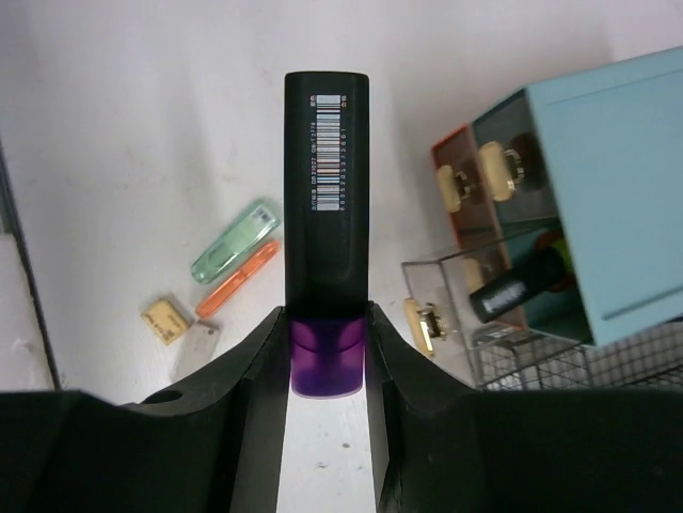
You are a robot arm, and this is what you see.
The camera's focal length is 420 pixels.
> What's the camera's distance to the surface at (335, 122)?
0.116 m
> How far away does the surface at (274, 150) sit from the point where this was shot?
0.357 m
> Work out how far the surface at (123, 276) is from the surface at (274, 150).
0.160 m
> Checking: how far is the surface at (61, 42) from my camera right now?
0.326 m
